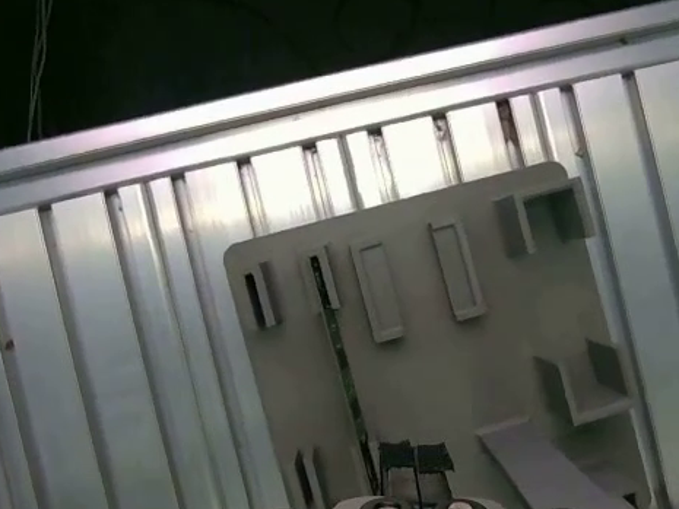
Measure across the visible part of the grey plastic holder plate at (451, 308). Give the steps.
Real size ≈ 20.5 cm
Opposite edges: (265, 412), (604, 323)
Apparent size = √((604 − 265)² + (412 − 323)²) = 350 px
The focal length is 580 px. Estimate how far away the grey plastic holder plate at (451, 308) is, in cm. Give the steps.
Depth = focal length × real size ÷ apparent size = 580 × 20.5 ÷ 350 = 34.0 cm
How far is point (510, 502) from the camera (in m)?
0.337
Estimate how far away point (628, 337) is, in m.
0.349
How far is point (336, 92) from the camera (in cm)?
34.3
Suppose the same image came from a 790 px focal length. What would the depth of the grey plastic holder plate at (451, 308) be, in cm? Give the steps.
Depth = focal length × real size ÷ apparent size = 790 × 20.5 ÷ 350 = 46.3 cm
